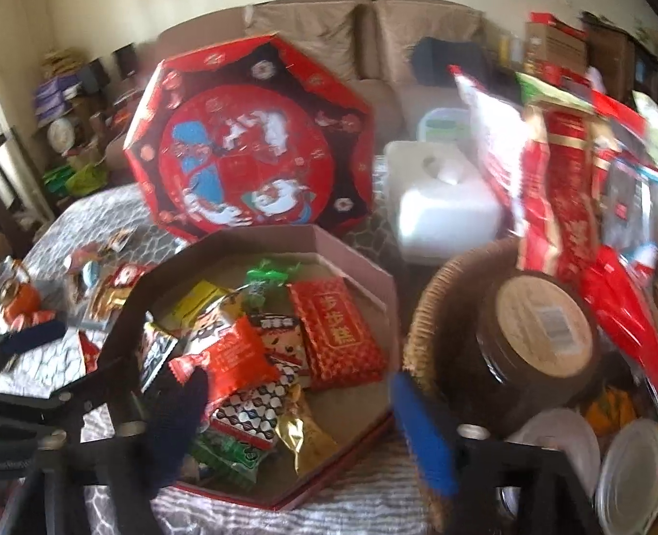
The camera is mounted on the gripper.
pixel [502, 315] camera range: 161 mm
depth at pixel [510, 376]: 144 mm
distance from camera to pixel [389, 335]: 248 mm
pixel [316, 130] camera depth: 236 mm
viewer distance to pixel [143, 283]: 264 mm
viewer distance to pixel [174, 164]: 259 mm
Euclidean distance pixel [174, 164] to pixel [502, 315]: 308 mm
